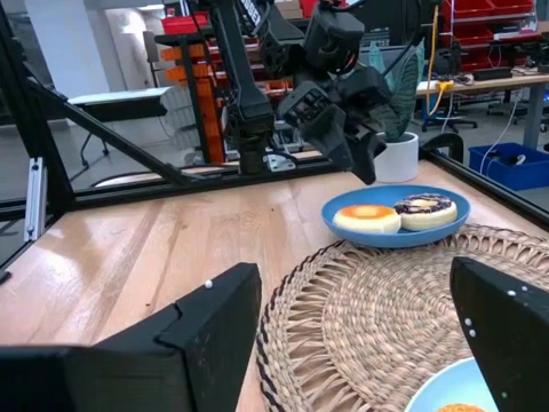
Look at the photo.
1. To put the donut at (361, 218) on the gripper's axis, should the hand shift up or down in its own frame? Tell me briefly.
The gripper should go down.
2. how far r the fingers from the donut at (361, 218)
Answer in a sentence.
The donut at (361, 218) is located 34.6 cm from the end effector's fingertips.
